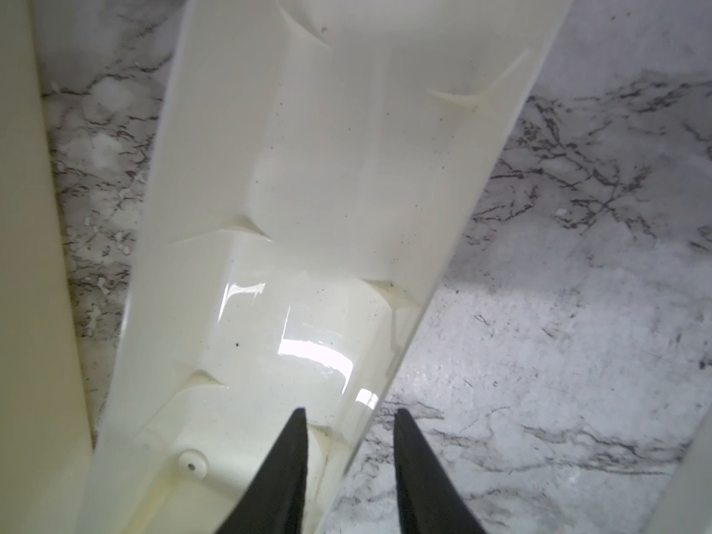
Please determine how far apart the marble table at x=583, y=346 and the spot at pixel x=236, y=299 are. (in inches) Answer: Close to 7 inches.
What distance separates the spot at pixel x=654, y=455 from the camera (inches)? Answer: Estimated at 6 inches.
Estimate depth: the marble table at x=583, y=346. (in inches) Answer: 6 inches, roughly.
